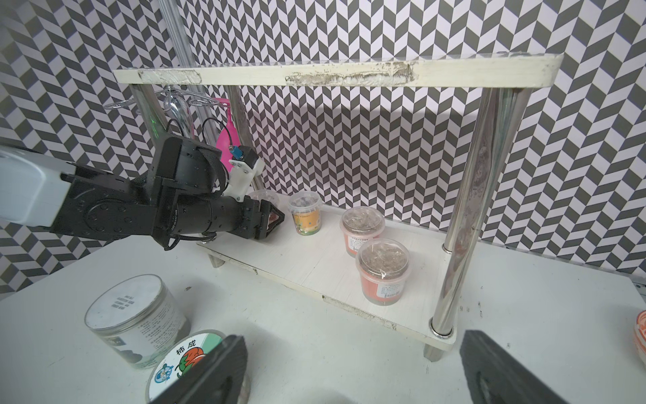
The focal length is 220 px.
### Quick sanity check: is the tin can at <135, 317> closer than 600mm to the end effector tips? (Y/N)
Y

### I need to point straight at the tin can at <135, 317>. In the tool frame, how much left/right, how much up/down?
271mm to the left, then 159mm down

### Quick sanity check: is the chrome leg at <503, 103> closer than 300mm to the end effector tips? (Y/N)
Y

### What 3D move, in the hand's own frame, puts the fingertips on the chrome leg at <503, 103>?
108mm to the right, then 82mm up, then 105mm forward

